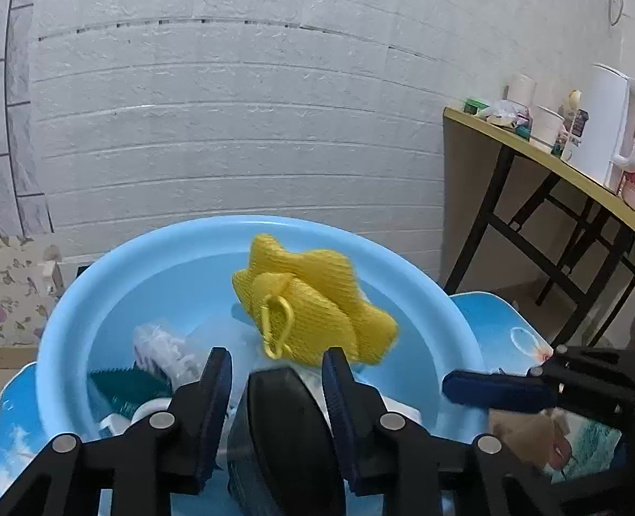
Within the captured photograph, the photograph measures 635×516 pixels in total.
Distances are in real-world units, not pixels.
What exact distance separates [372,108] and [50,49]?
25.44 inches

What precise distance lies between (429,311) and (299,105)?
520 mm

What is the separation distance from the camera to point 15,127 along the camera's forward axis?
385 millimetres

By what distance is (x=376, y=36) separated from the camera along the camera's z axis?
0.56m

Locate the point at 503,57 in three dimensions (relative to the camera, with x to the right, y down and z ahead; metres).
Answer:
(0.527, -0.543, 0.683)

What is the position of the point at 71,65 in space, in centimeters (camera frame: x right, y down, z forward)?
(-40.6, -34.3, 38.2)

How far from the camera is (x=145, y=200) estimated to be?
587mm

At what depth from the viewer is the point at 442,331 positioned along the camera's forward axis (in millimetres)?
205

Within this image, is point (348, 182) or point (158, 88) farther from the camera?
point (348, 182)

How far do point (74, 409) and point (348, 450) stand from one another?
127 millimetres

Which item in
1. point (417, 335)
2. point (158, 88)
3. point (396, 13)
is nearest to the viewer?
point (417, 335)

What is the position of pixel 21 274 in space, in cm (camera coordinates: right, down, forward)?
(-67.1, 3.0, 53.8)

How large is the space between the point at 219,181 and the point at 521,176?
30.67 inches

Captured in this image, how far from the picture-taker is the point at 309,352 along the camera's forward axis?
6.84 inches

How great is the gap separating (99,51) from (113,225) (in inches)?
13.92

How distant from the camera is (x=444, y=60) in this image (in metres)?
0.64

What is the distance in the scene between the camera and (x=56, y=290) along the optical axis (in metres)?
0.55

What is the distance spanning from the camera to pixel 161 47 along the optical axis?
440 millimetres

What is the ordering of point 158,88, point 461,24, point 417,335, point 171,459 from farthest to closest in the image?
point 461,24, point 158,88, point 417,335, point 171,459

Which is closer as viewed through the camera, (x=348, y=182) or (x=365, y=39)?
(x=365, y=39)

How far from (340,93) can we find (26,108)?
0.61 metres

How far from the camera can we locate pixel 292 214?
2.428ft

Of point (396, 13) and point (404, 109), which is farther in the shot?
point (404, 109)
